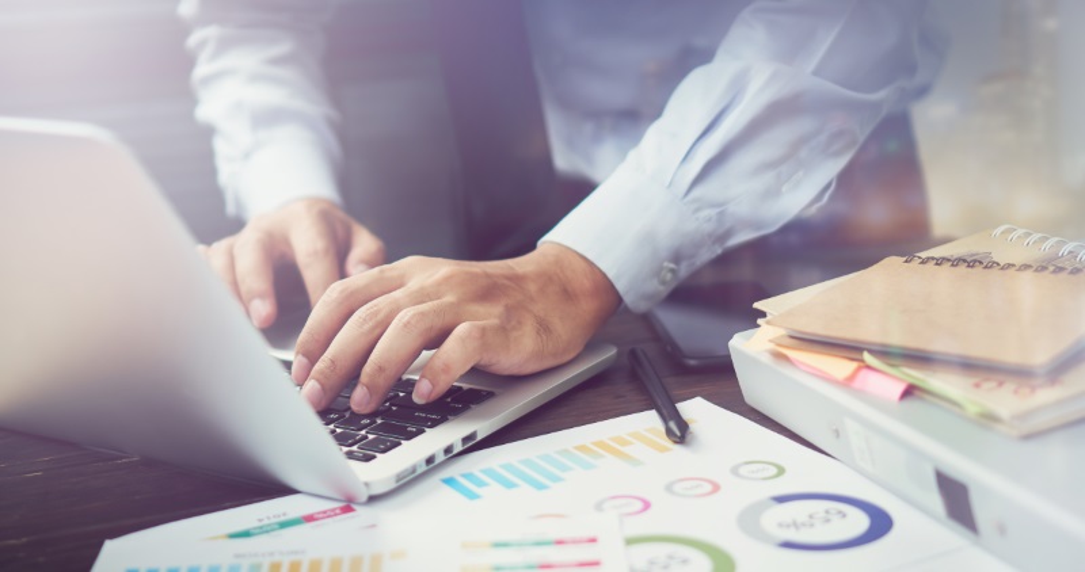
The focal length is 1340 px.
**Question:** From this vantage point, how far off is the laptop keyboard at (393, 419) (cm)? No need to be exact.
**Answer:** 88 cm

**Question:** The black pen at (659, 396) is less than 200 cm from camera, true?
**Answer:** yes

**Question:** At what distance from the camera does the shirt cuff at (636, 236) appear (cm)? No need to be exact.
**Answer:** 110 cm

**Question:** camera to the spot at pixel (756, 210) distance pls
In cm, please. No need to be exact.
**Answer:** 114 cm

**Question:** I want the one farther from the camera, the spot at pixel (365, 335) or the spot at pixel (916, 199).
**Answer:** the spot at pixel (916, 199)

**Question:** Let me check the distance from the shirt cuff at (636, 236) to the spot at pixel (916, 199). In cm, please. No need to be exact.
**Answer:** 52 cm

